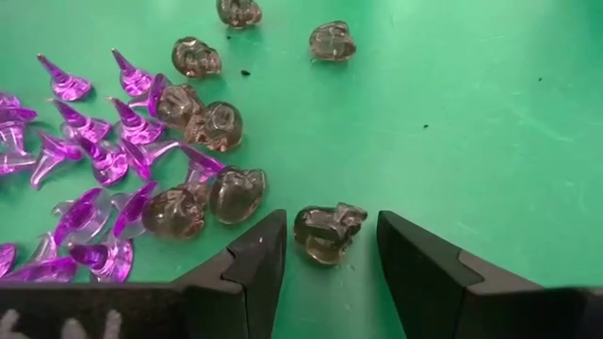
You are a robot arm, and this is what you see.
### Left or right of the claw is the small purple trinket at <72, 88>?
Options: right | left
left

### Tool tip moves 4 inches along its heading. Still short of the small purple trinket at <72, 88> afterwards?
Options: Yes | No
No

### by how far is the small purple trinket at <72, 88> above or below the gripper axis in the wrist cam image
Options: down by 1.6 inches | up by 1.6 inches
up by 1.6 inches

